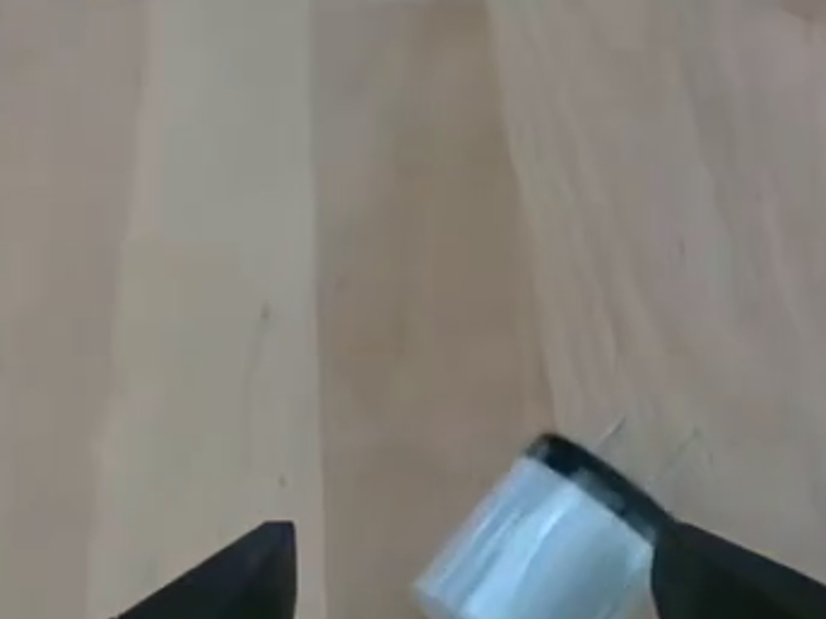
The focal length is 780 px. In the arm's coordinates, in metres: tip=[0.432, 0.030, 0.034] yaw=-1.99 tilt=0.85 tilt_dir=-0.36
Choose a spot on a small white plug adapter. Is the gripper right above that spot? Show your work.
Small white plug adapter: at (538, 581)
Going straight down, the gripper lands at: (472, 572)
Gap right in the picture ≈ 0.010 m
Gap up in the picture ≈ -0.002 m
Picture right, in the arm's axes = (cos(yaw), sin(yaw)) = (cos(-1.99), sin(-1.99)) = (-0.407, -0.913)
Picture up, in the arm's axes = (-sin(yaw), cos(yaw)) = (0.913, -0.407)
Move = gap right × picture right + gap up × picture up = 0.010 × (-0.407, -0.913) + (-0.002) × (0.913, -0.407) = (-0.006, -0.008) m
New position = tip + move = (0.432, 0.030) + (-0.006, -0.008) = (0.426, 0.022) m
Length of the move = √((-0.006)² + (-0.008)²) = 0.010 m
Lined up (within 0.02 m)? 0.010 < 0.02, so yes
